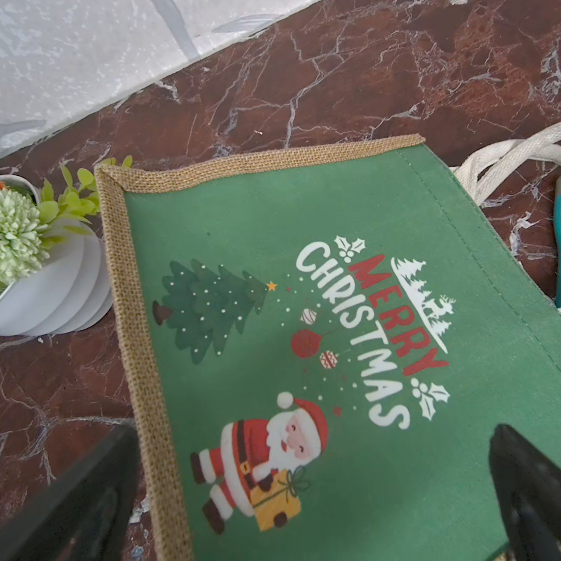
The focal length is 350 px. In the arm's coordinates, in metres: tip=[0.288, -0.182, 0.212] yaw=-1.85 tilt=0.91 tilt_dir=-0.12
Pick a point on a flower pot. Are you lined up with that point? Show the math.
Flower pot: pixel (54, 303)
Where the gripper would land if lowered straight down: (348, 433)
Offset right in the picture ≈ -0.258 m
Offset up in the picture ≈ 0.090 m
Picture right, in the arm's axes = (cos(yaw), sin(yaw)) = (cos(-1.85), sin(-1.85)) = (-0.276, -0.961)
Picture up, in the arm's axes = (-sin(yaw), cos(yaw)) = (0.961, -0.276)
Move = offset right * picture right + offset up * picture up = -0.258 * (-0.276, -0.961) + 0.090 * (0.961, -0.276) = (0.158, 0.223) m
New position = tip + move = (0.288, -0.182) + (0.158, 0.223) = (0.446, 0.041) m
Distance to move = sqrt(0.158^2 + 0.223^2) = 0.273 m
Lined up (within 0.02 m)? 0.273 >= 0.02, so no
